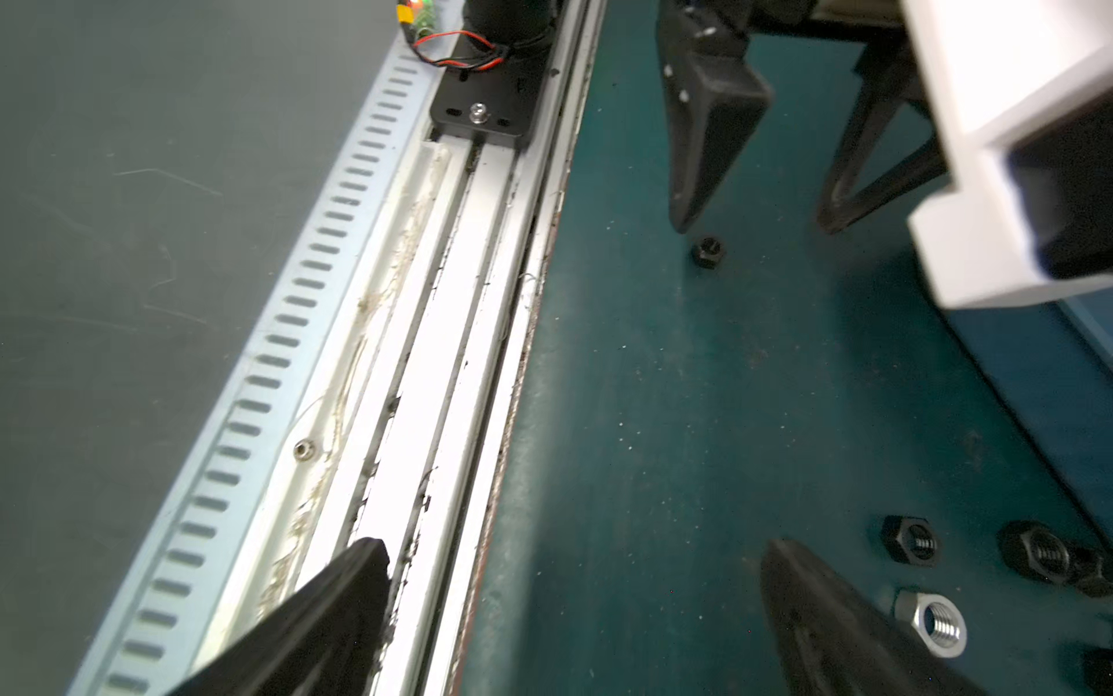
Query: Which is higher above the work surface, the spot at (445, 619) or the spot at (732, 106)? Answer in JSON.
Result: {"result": "spot at (732, 106)"}
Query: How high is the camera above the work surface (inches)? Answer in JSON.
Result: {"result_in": 8.4}
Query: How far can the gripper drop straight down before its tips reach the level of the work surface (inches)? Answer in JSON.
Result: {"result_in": 4.2}
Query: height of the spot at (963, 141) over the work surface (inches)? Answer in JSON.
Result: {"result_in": 5.9}
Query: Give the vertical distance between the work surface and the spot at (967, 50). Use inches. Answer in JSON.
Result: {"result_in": 6.2}
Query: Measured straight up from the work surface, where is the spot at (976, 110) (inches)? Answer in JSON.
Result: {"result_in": 6.1}
